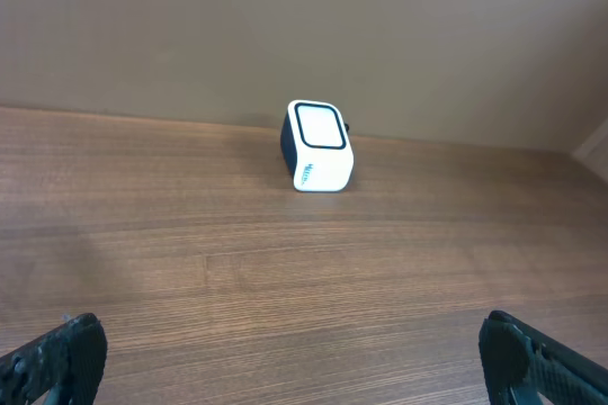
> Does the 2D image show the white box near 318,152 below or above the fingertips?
above
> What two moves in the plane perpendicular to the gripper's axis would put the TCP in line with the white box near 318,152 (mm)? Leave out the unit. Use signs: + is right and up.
[32, -89]
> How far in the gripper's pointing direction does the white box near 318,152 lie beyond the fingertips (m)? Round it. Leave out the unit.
0.42
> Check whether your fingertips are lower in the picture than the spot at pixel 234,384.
no
